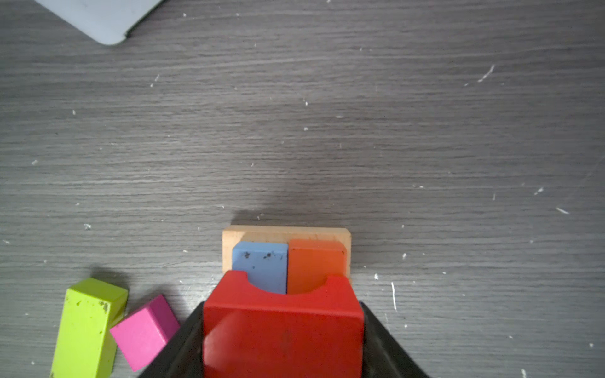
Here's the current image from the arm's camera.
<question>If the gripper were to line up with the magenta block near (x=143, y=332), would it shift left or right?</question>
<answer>Left</answer>
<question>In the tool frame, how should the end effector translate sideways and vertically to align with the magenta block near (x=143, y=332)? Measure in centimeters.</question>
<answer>Left 9.0 centimeters and down 4.5 centimeters</answer>
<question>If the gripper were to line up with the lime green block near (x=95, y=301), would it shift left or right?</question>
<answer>Left</answer>
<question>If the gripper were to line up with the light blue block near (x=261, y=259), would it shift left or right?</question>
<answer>Left</answer>
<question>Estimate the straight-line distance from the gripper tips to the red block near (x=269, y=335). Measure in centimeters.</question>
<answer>2.1 centimeters</answer>
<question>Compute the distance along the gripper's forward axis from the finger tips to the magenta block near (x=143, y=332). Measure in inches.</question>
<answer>0.7 inches</answer>
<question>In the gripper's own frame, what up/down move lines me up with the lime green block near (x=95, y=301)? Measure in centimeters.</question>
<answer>Down 2.9 centimeters</answer>
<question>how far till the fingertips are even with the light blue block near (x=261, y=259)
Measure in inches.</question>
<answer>0.8 inches</answer>
